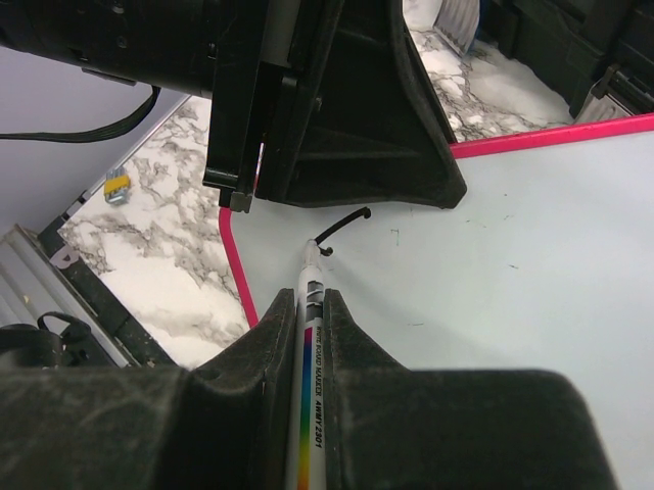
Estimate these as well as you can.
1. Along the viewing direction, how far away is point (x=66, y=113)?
49 cm.
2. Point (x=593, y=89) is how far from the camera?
33 cm.
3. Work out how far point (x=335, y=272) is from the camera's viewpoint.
19 cm.
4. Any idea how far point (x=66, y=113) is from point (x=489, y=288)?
54 cm.
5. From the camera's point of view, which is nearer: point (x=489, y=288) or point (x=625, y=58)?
Point (x=489, y=288).
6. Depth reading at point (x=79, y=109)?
50 cm.
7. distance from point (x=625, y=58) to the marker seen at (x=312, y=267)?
31 cm.
